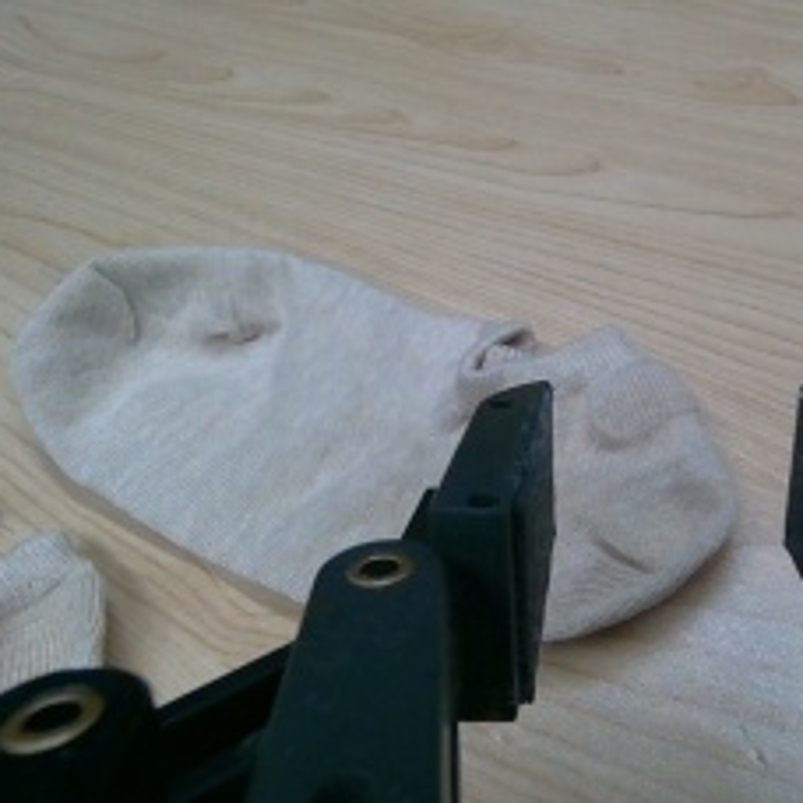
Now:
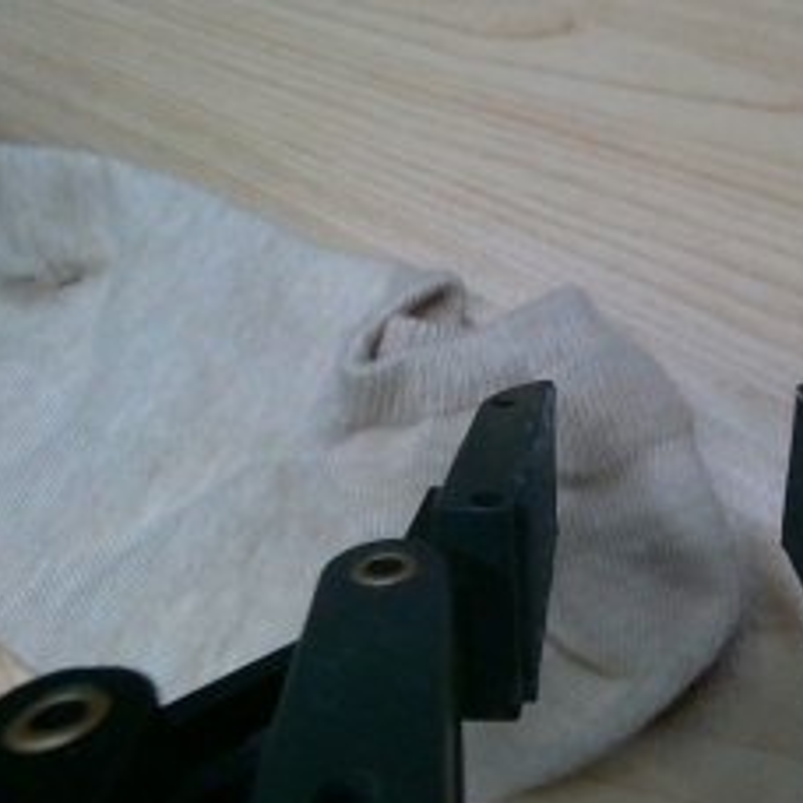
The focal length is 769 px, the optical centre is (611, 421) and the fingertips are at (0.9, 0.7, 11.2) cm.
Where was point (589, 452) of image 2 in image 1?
[630, 423]
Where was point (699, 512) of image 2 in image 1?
[705, 457]
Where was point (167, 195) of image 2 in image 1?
[325, 277]
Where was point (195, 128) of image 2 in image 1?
[328, 240]
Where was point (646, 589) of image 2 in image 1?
[671, 512]
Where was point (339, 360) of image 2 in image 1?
[459, 371]
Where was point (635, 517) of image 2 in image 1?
[664, 462]
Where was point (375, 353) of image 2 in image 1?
[480, 367]
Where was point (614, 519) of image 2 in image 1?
[650, 464]
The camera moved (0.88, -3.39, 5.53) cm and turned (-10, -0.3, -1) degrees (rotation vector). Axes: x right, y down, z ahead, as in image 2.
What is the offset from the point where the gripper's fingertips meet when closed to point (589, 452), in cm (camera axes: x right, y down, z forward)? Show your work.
In image 1: (630, 423)
Lens distortion: small
With the camera's turn undone = (630, 423) rotated by (10, 0.3, 1) degrees = (636, 288)
Parallax in y = 288 - 452 = -164 px
Pixels from centre = 288 - 421 = -133 px
Depth = (focal length * move down - pixels from centre * move ahead) / parallax = (769 * (-3.39) - (-133) * 5.53) / (-164) = (-2606.91 - (-735.49)) / (-164) = -1871.42 / (-164) = 11.4 cm
Right of the camera = (x - centre x) * depth / focal length = (589 - 611) * 11.4 / 769 = -0.3 cm
Down from the camera = (y - centre y) * depth / focal length = (452 - 421) * 11.4 / 769 = 0.5 cm
From the fingertips = (right, down, depth) - fingertips = (-0.3, 0.5, 11.4) - (0.9, 0.7, 11.2) = (-1.2, -0.2, 0.2) cm
Would the fingertips close on that exact spot? yes
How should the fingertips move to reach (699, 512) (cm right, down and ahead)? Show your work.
In image 1: (705, 457)
Lens distortion: small
With the camera's turn undone = (705, 457) rotated by (10, 0.3, 1) degrees = (710, 324)
Parallax in y = 324 - 512 = -188 px
Pixels from centre = 324 - 421 = -97 px
Depth = (focal length * move down - pixels from centre * move ahead) / parallax = (769 * (-3.39) - (-97) * 5.53) / (-188) = (-2606.91 - (-536.41)) / (-188) = -2070.5 / (-188) = 11.0 cm
Right of the camera = (x - centre x) * depth / focal length = (699 - 611) * 11.0 / 769 = 1.3 cm
Down from the camera = (y - centre y) * depth / focal length = (512 - 421) * 11.0 / 769 = 1.3 cm
From the fingertips = (right, down, depth) - fingertips = (1.3, 1.3, 11.0) - (0.9, 0.7, 11.2) = (0.4, 0.6, -0.2) cm
Would the fingertips close on that exact spot? yes
